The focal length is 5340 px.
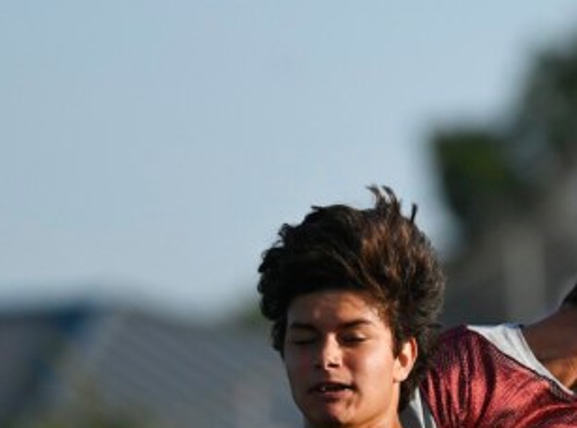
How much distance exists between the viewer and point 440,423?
1144 centimetres

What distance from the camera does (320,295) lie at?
1031 centimetres

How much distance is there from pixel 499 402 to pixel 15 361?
183 ft

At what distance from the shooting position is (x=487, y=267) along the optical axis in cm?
5122

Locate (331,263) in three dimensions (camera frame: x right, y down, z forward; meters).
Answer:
(0.08, 0.10, 10.31)

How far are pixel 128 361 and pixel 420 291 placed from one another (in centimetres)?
5704

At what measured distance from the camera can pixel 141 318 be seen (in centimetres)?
7025

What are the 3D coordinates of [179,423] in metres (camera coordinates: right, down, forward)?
(-1.01, 1.95, 49.59)

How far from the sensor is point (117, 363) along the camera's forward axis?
67318mm

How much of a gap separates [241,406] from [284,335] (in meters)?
37.7

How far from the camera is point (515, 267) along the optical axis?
5061 cm

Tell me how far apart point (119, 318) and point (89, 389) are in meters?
20.1

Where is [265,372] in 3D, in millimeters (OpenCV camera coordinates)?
(-277, 1948, 65518)

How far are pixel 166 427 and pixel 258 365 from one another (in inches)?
780

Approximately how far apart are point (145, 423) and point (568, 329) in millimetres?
36556

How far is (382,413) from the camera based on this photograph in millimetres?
10465

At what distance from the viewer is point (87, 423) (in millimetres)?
48021

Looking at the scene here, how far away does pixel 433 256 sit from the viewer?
10.6 meters
